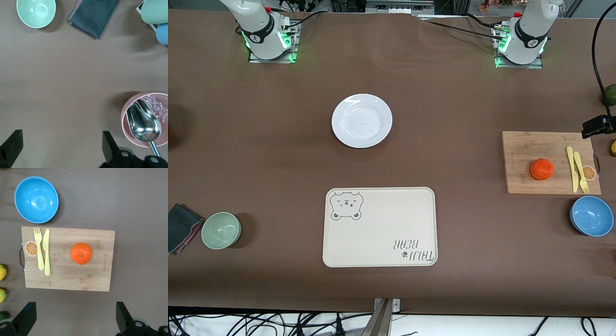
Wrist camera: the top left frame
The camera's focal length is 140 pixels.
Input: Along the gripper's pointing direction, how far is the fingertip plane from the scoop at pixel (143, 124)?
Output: 27.5 cm or so.
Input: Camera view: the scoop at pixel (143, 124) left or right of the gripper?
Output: Pretty sure it's right.
